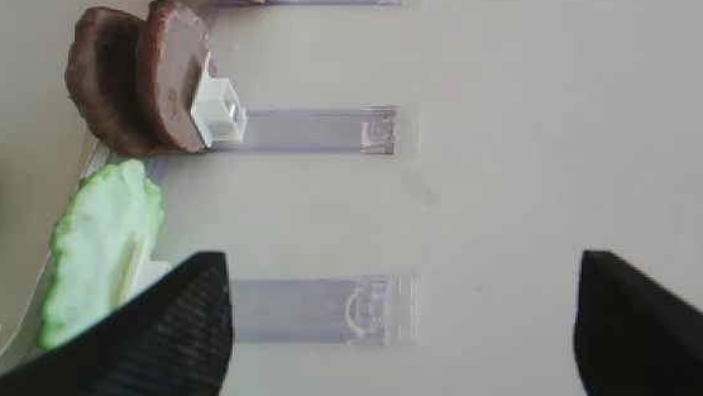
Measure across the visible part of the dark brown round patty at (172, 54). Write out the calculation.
Real span ~ 8.1 cm
Endpoints: (168, 144), (175, 3)
Span in the image = sqrt((175 - 168)**2 + (144 - 3)**2) = 141 px
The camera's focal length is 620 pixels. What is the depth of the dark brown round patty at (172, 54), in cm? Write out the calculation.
Distance = focal length * real span / span in the image = 620 * 8.1 / 141 = 35.6 cm
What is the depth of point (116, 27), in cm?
36.1
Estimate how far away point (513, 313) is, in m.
0.331
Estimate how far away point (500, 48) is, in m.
0.454
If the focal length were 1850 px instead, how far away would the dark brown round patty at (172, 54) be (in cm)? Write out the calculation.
Distance = focal length * real span / span in the image = 1850 * 8.1 / 141 = 106.3 cm
